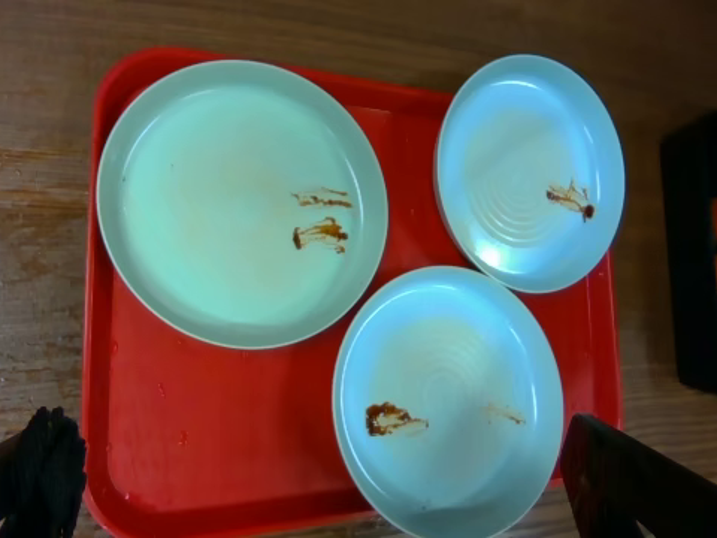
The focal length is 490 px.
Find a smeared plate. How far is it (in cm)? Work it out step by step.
Position in the image: (528, 178)
Edges: (530, 56), (530, 292)
Size in the image = 292 - 56 = 236 px
Physical size ≈ 18.3 cm
Distance from the camera = focal length × physical size / size in the image = 490 × 18.3 / 236 = 38.0 cm
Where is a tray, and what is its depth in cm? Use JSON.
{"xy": [212, 464], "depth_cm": 29.2}
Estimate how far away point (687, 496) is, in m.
0.064
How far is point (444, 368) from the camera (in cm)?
34.9
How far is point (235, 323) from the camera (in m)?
0.306
